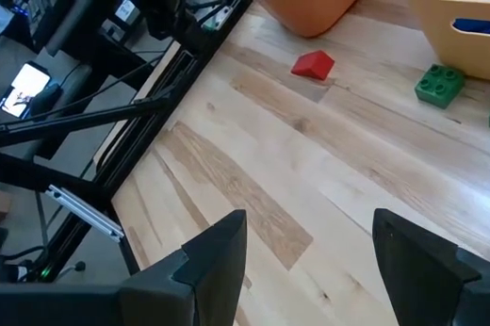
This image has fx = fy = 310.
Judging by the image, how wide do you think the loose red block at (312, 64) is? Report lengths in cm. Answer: 3.5 cm
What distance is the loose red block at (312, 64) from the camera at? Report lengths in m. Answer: 0.410 m
